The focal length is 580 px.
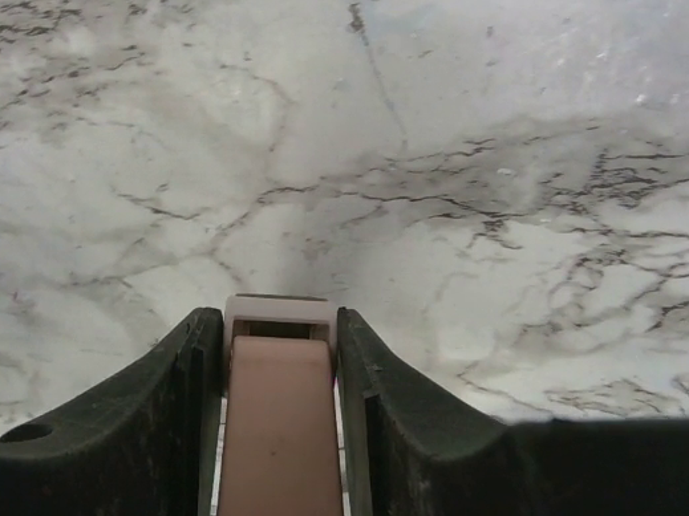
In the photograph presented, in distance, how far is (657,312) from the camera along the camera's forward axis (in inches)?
7.44

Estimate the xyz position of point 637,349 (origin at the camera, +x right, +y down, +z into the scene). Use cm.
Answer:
(9.7, 3.0, 19.9)

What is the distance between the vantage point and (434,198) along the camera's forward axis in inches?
6.83

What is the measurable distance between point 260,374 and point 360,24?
9.1 centimetres

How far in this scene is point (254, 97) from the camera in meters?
0.161

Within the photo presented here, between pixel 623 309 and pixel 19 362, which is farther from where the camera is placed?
pixel 19 362

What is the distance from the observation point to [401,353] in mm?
214

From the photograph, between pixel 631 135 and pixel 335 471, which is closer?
pixel 335 471

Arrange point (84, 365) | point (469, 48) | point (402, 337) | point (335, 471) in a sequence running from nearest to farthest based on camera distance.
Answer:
point (335, 471), point (469, 48), point (402, 337), point (84, 365)

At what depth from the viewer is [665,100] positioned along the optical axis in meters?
0.149

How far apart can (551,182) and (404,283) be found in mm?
56

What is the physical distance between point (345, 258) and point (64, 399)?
16.2 centimetres

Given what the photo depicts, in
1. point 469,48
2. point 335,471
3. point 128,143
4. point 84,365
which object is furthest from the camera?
point 84,365

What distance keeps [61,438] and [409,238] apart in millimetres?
132

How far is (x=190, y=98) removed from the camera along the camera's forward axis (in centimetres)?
16.4

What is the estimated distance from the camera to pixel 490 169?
166 millimetres

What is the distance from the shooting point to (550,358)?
0.206m

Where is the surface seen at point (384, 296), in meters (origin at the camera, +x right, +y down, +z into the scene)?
(0.013, 0.013, 0.198)

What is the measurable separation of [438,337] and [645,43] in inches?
4.33

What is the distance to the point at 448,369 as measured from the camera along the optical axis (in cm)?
21.5

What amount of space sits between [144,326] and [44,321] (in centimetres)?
4.5

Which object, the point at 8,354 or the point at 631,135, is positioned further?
the point at 8,354

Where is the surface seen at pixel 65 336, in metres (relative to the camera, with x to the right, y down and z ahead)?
(-0.117, 0.033, 0.233)
